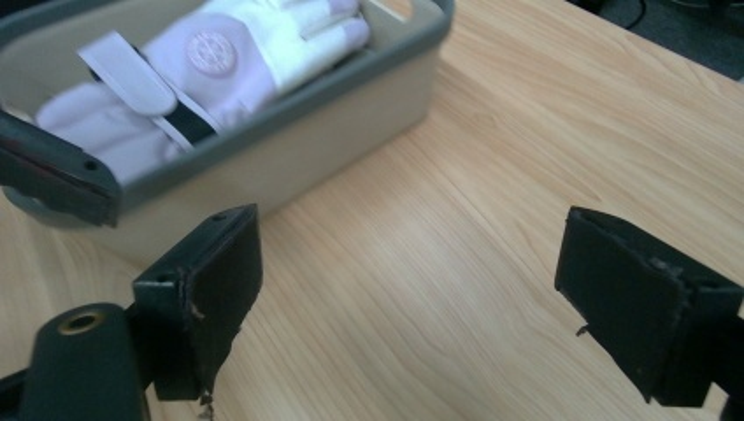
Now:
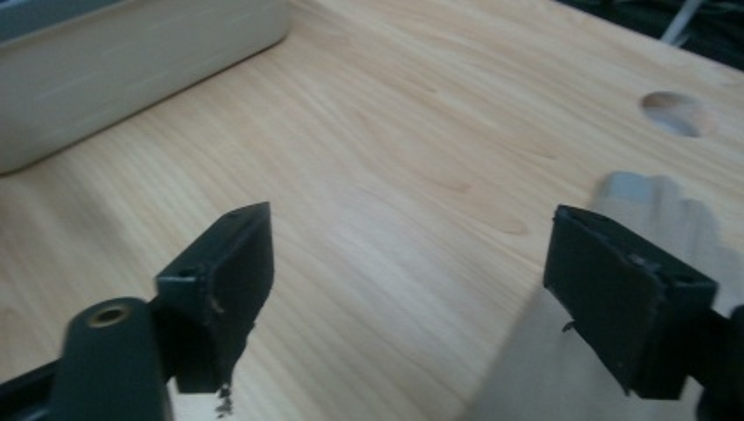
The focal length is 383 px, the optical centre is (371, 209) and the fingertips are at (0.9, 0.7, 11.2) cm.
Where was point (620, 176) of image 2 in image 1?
out of view
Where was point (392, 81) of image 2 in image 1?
[549, 182]
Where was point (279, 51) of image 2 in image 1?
[422, 132]
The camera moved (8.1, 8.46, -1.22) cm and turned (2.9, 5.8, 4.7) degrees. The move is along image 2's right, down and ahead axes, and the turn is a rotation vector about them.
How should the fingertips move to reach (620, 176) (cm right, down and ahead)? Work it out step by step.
In image 1: out of view, so can't triangulate
Depth ~ 22.1 cm
Right of the camera ~ 14.5 cm
Down from the camera ~ -2.0 cm
From the fingertips = (right, down, depth) - fingertips = (14.5, -2.0, 22.1) - (0.9, 0.7, 11.2) = (13.6, -2.7, 10.9) cm
Between the fingers? no
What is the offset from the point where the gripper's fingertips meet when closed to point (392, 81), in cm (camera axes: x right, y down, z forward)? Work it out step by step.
In image 1: (549, 182)
Lens distortion: small
With the camera's turn undone = (549, 182) rotated by (-2.9, -5.8, -4.7) degrees = (502, 190)
Disparity in x = 502 - 392 = 110 px
Pixels from centre = 502 - 371 = 131 px
Depth = (focal length * move right - pixels from centre * move ahead) / disparity = (383 * 8.1 - 131 * (-1.22)) / 110 = (3102.3 - (-159.82)) / 110 = 3262.12 / 110 = 29.7 cm
Right of the camera = (x - centre x) * depth / focal length = (392 - 371) * 29.7 / 383 = 1.6 cm
Down from the camera = (y - centre y) * depth / focal length = (81 - 209) * 29.7 / 383 = -9.9 cm
From the fingertips = (right, down, depth) - fingertips = (1.6, -9.9, 29.7) - (0.9, 0.7, 11.2) = (0.7, -10.6, 18.5) cm
Between the fingers? no
